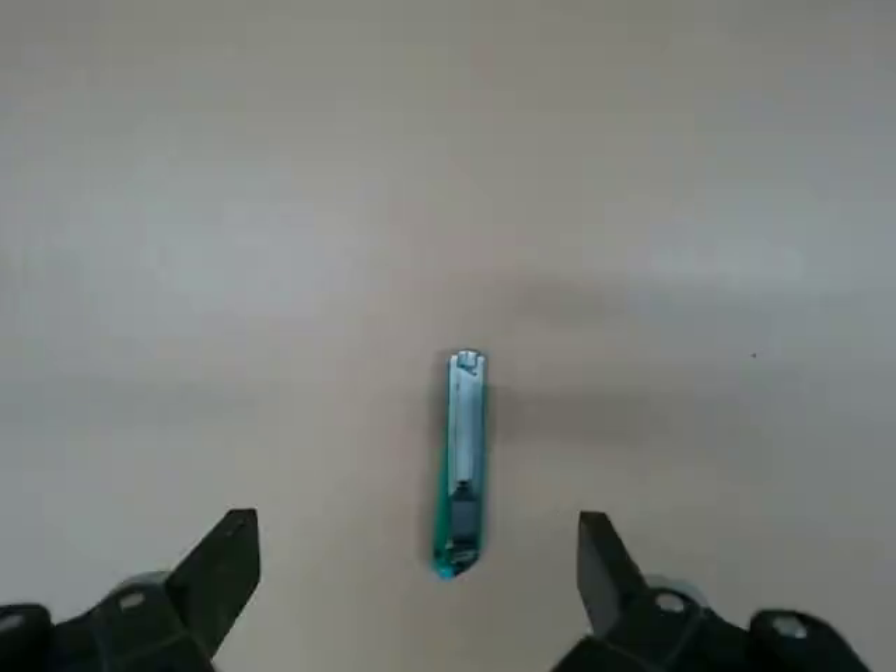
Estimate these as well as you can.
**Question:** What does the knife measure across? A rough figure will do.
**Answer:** 0.03 metres

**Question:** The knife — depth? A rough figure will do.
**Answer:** 0.39 metres

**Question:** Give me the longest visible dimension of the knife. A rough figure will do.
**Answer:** 0.17 metres

